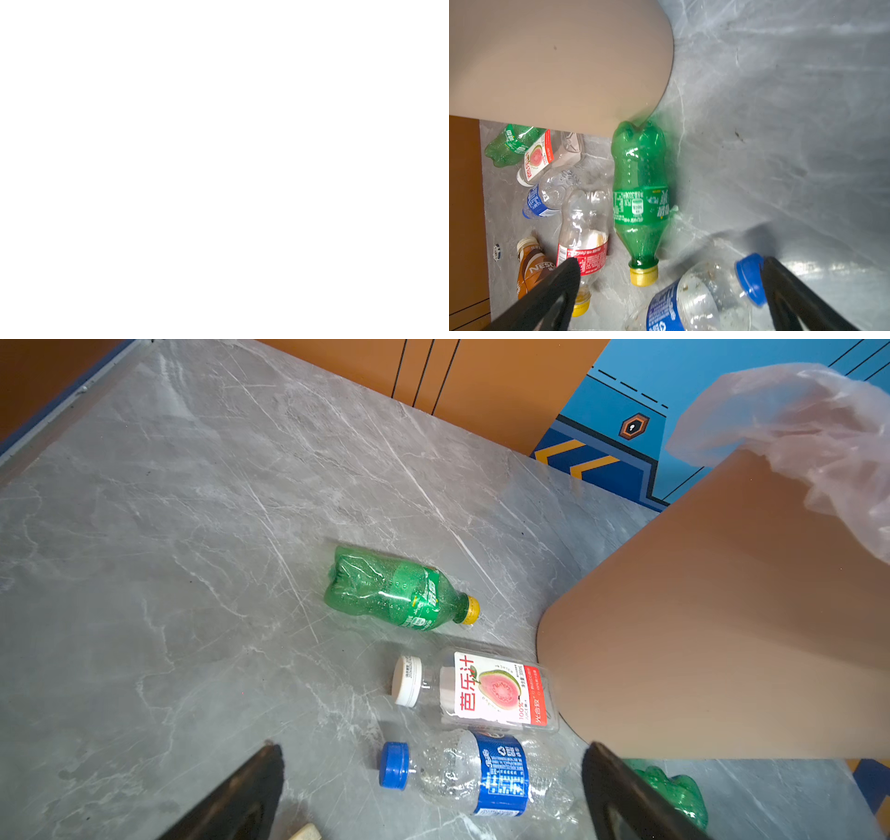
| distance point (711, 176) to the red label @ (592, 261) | 181 mm |
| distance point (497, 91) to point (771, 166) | 220 mm |
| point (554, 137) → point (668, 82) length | 193 mm |
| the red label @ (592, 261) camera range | 240 mm |
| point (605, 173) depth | 288 mm |
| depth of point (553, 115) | 165 mm |
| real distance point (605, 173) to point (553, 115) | 134 mm |
